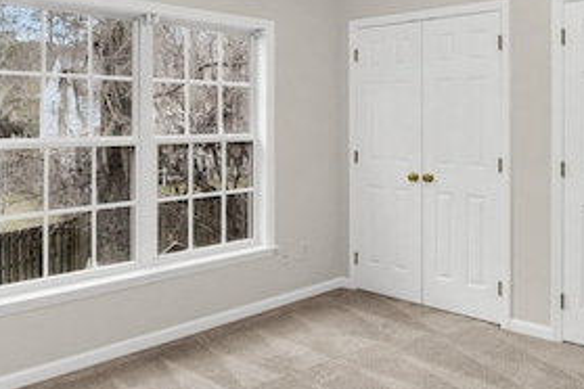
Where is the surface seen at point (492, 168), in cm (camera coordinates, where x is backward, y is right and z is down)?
(-408, 128, -17)

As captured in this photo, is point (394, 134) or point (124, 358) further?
point (394, 134)

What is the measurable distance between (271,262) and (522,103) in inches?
78.1

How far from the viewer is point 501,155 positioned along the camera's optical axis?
402 centimetres

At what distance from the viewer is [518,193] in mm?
3976

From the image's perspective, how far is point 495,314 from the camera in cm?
419

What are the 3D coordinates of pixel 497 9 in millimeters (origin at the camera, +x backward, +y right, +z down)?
(-3944, 1296, -1170)

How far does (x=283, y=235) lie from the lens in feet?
15.2

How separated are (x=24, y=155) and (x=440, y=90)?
2584 millimetres

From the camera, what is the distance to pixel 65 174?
363 cm

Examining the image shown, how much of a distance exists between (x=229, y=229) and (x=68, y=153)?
4.13 feet

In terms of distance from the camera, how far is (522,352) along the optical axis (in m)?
3.73

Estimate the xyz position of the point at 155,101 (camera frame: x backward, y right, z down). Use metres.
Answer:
(-3.97, -0.82, -0.58)

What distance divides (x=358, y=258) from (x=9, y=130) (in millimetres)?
2643

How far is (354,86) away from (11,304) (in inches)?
107

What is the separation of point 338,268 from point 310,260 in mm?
324

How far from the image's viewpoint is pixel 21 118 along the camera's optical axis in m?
3.45

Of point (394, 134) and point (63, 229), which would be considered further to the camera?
point (394, 134)

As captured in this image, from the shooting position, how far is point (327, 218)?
497cm

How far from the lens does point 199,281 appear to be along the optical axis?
4.16m
